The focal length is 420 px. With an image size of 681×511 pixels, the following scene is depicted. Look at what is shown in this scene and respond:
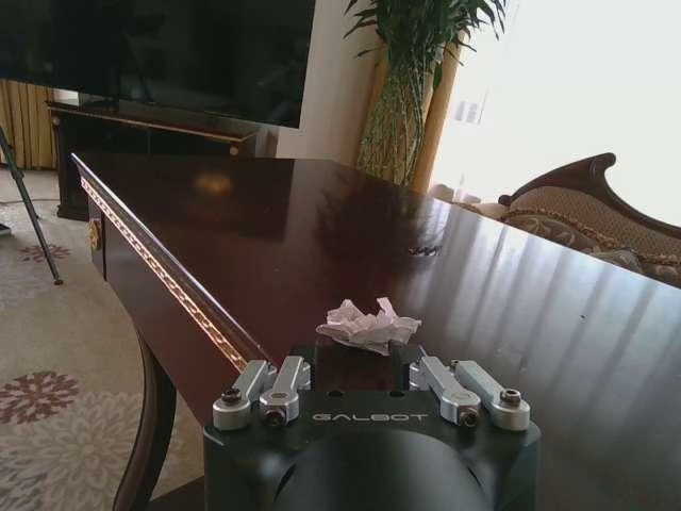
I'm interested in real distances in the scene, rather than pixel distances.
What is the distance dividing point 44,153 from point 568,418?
353.4 cm

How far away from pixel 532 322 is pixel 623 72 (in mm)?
2191

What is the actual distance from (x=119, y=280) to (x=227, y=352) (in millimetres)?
295

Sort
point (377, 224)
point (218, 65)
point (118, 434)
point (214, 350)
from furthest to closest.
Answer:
point (218, 65) > point (118, 434) > point (377, 224) > point (214, 350)

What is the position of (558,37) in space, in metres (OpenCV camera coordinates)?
(1.119, -1.122, 2.096)

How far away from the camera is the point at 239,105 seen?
2266mm

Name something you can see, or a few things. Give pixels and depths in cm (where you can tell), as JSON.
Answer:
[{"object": "low TV stand", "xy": [161, 121], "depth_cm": 224.0}, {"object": "paper ball", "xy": [367, 323]}, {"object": "table", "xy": [214, 228], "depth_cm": 38.6}]

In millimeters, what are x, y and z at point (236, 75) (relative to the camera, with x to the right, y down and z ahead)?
(-534, -976, 2200)

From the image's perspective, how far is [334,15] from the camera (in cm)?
246.8

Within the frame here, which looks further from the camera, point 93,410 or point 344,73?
point 344,73

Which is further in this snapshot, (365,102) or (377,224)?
(365,102)

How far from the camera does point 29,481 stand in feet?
3.03

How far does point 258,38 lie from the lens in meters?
2.14

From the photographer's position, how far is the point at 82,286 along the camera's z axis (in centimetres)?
173.2

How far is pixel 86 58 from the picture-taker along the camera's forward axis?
82.56 inches

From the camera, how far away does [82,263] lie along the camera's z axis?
191.7cm

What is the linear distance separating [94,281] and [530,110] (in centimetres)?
232.9

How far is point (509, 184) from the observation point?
238.3 centimetres
